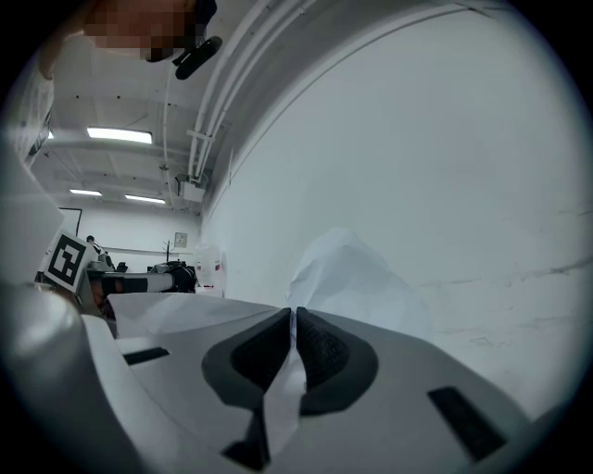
- So which is further, the spot at pixel (x=325, y=212) or the spot at pixel (x=283, y=136)?
[A] the spot at pixel (x=325, y=212)
[B] the spot at pixel (x=283, y=136)
- [B]
- Measured from the camera, is the spot at pixel (x=170, y=203) farther than the spot at pixel (x=212, y=220)?
[A] Yes
[B] No
- [A]
- Estimate how far from the lens the spot at pixel (x=226, y=138) is.
[A] 123.1 centimetres
[B] 213.0 centimetres
- [B]
- Tell me which of the spot at pixel (x=401, y=243) and the spot at pixel (x=299, y=157) sits nearer to the lens.
[A] the spot at pixel (x=401, y=243)
[B] the spot at pixel (x=299, y=157)
- [A]
- So how far is the spot at pixel (x=170, y=203) from the spot at pixel (x=401, y=243)?
[A] 558.4 centimetres
[B] 1652.3 centimetres
[C] 801.6 centimetres
[D] 1150.9 centimetres
- [A]
